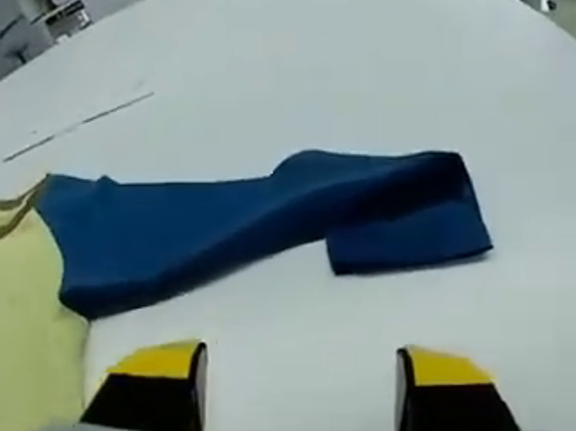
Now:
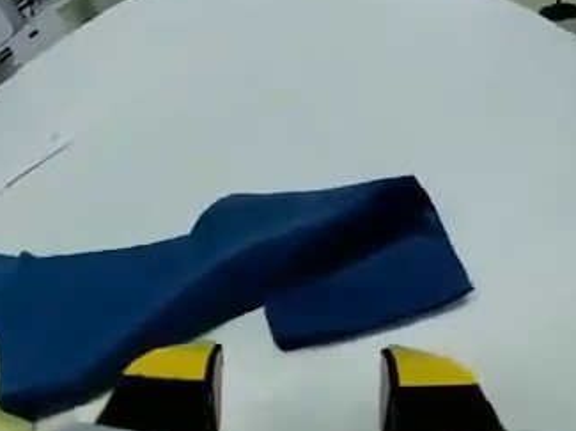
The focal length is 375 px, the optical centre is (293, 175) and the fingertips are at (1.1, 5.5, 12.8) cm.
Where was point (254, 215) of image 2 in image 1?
[326, 167]
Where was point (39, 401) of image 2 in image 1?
[101, 302]
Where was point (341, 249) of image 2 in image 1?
[392, 200]
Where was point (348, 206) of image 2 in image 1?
[402, 170]
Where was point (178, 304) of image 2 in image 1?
[249, 230]
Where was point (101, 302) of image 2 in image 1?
[177, 224]
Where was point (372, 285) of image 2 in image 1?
[414, 233]
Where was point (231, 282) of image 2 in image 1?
[299, 216]
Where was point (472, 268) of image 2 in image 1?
[494, 232]
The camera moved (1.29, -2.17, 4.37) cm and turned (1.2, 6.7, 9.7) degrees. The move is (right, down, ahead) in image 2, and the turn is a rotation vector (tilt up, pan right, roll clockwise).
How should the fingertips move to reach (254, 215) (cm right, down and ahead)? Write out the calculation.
Match in image 1: (326, 167)
Lens distortion: small
Without the rotation = (326, 167) rotated by (-1.2, -6.7, -9.7) degrees = (281, 173)
Shift in y = 173 - 215 = -42 px
Pixels from centre = 173 - 175 = -2 px
Depth = (focal length · move down - pixels from centre · move ahead) / shift = (375 · (-2.17) - (-2) · 4.37) / (-42) = (-813.75 - (-8.74)) / (-42) = -805.01 / (-42) = 19.2 cm
Right of the camera = (x - centre x) · depth / focal length = (254 - 293) · 19.2 / 375 = -2.0 cm
Down from the camera = (y - centre y) · depth / focal length = (215 - 175) · 19.2 / 375 = 2.0 cm
Offset = (right, down, depth) - fingertips = (-2.0, 2.0, 19.2) - (1.1, 5.5, 12.8) = (-3.1, -3.5, 6.4) cm
Would closing now pinch that exact spot? no
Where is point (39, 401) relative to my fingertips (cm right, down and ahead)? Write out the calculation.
Match in image 1: (101, 302)
Lens distortion: too large to triangulate
Depth by eye ≈ 14.8 cm
Right of the camera ≈ -14.6 cm
Down from the camera ≈ 12.9 cm
Offset = (right, down, depth) - fingertips = (-14.6, 12.9, 14.8) - (1.1, 5.5, 12.8) = (-15.7, 7.4, 2.0) cm
Would closing now pinch that exact spot? no
